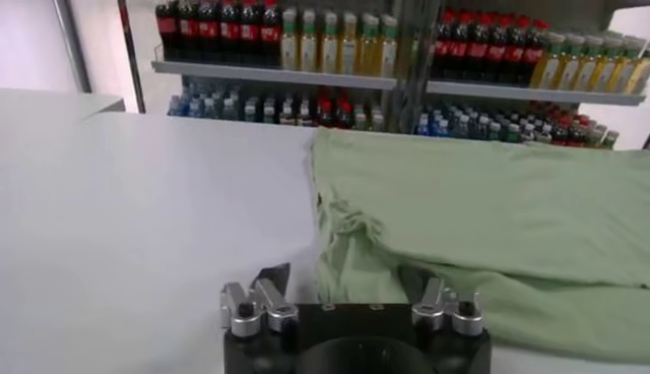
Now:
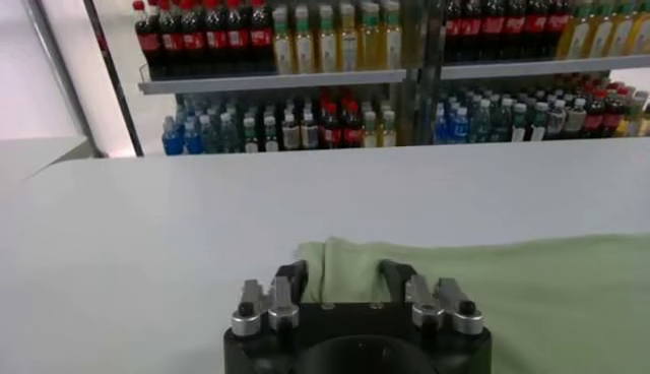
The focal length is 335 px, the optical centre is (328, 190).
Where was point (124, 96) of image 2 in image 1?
[137, 70]
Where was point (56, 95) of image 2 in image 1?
[64, 61]
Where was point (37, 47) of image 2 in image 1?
[52, 13]
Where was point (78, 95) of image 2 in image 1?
[85, 64]
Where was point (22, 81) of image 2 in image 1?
[33, 44]
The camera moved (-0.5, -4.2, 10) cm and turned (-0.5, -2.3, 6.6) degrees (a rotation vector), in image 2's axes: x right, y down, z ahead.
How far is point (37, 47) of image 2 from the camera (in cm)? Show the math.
In image 1: (52, 13)
Lens distortion: small
With the camera's turn undone = (52, 13) rotated by (0.5, 2.3, -6.6) degrees = (55, 46)
Shift in x = 55 - 37 = 18 px
Pixels from centre = 55 - 328 = -273 px
Depth = (focal length * move right - pixels from centre * move ahead) / shift = (335 * (-0.5) - (-273) * 10) / 18 = (-167.5 - (-2730)) / 18 = 2562.5 / 18 = 142.4 cm
